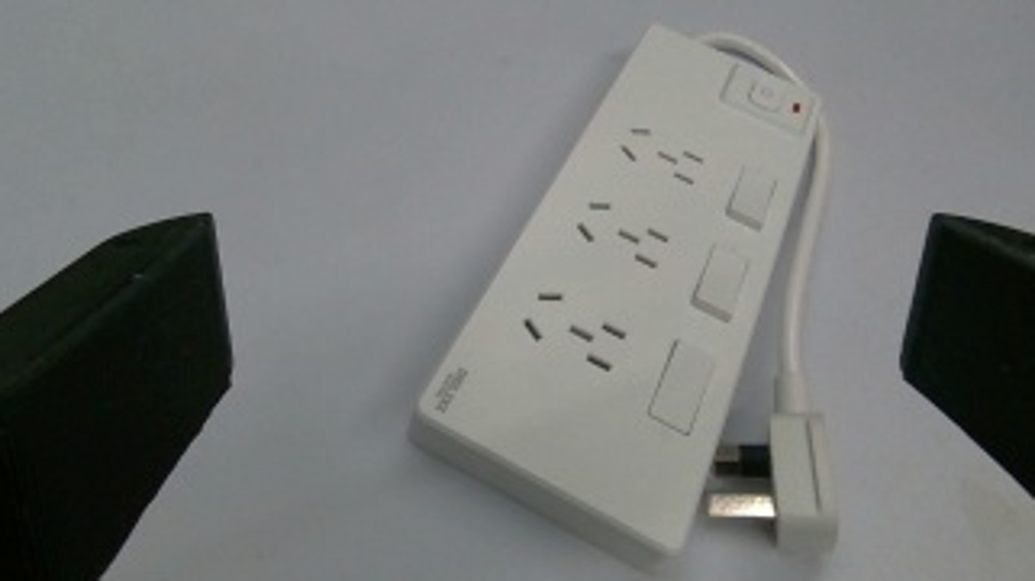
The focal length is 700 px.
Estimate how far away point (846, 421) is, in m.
0.25
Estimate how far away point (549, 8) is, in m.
0.35
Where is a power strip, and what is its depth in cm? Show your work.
Position in the image: (627, 282)
Edges: (531, 219), (751, 333)
Span in the image = sqrt((751 - 531)**2 + (333 - 219)**2) = 248 px
Actual span ~ 8.4 cm
Distance from the camera = focal length * actual span / span in the image = 700 * 8.4 / 248 = 23.7 cm
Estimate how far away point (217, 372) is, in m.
0.09
